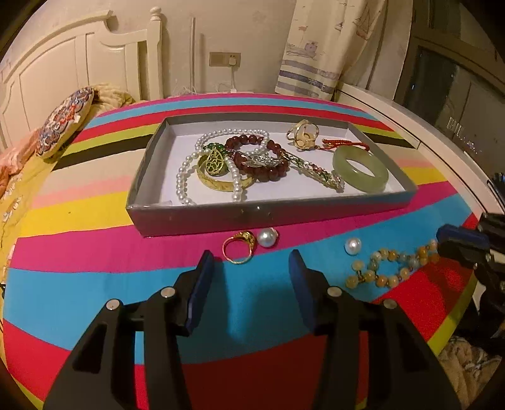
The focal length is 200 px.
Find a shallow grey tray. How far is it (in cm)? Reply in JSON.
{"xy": [153, 219], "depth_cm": 12.3}
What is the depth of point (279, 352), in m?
0.091
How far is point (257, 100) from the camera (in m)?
0.402
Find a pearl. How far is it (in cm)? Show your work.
Pixel: (267, 237)
Opposite edges: (261, 246), (273, 228)
Apparent span = √((273 - 261)² + (246 - 228)²) = 22 px
Real span ≈ 1.5 cm
Depth = focal length × real span / apparent span = 200 × 1.5 / 22 = 13.6 cm
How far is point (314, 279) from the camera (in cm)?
8.4
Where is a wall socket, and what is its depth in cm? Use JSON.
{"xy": [218, 59], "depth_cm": 83.3}
